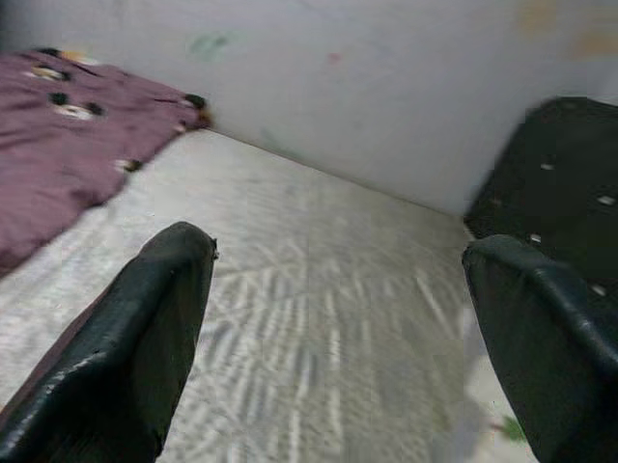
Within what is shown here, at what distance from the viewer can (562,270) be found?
7.2 cm

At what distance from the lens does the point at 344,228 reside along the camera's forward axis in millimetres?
1143

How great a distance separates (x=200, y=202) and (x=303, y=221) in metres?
0.282

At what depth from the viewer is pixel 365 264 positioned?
3.285ft

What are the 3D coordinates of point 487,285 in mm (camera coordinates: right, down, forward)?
(41, 13, 91)

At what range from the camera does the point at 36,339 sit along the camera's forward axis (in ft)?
1.709

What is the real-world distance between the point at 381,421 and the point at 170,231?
60.9cm

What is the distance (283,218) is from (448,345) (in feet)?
1.672

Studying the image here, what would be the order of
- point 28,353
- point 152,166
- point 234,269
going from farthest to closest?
point 152,166, point 234,269, point 28,353

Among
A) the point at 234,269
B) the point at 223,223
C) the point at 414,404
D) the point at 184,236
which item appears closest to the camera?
the point at 184,236

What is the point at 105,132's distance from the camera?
106.4cm

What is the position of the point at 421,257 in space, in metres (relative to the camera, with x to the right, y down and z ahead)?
(0.333, 0.083, 1.165)

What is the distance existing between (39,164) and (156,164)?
284 mm

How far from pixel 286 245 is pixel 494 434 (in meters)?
0.574

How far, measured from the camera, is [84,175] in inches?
33.16

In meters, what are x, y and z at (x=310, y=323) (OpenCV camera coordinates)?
(0.002, 0.177, 0.736)

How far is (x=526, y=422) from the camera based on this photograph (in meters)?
0.078

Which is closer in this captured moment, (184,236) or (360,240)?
(184,236)

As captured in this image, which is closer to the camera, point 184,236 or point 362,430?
point 184,236

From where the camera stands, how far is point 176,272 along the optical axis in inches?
2.83

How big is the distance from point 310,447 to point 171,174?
0.773 meters

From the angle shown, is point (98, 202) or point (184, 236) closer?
point (184, 236)

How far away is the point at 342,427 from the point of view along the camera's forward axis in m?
0.566
